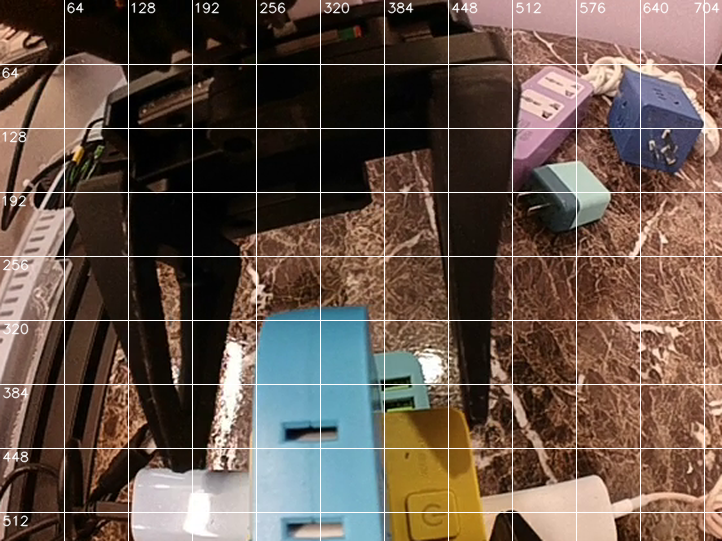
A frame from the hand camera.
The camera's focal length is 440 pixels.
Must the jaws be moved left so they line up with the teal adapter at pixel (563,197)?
Nope.
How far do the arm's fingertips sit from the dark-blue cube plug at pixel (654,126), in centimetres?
About 33.9cm.
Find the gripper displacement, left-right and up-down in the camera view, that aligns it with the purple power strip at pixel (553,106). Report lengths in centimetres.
Right 12.0cm; up 9.6cm.
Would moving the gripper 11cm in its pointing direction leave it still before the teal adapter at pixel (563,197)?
Yep.
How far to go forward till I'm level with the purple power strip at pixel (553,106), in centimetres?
About 28.0cm.
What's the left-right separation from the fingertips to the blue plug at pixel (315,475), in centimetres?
Left 1.2cm.
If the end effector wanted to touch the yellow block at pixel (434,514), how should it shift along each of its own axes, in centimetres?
Right 0.9cm; up 0.3cm; forward 0.4cm.
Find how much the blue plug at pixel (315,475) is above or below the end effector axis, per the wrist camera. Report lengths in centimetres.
Up 4.0cm.
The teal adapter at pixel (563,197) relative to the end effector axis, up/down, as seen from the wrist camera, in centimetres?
Up 3.9cm.
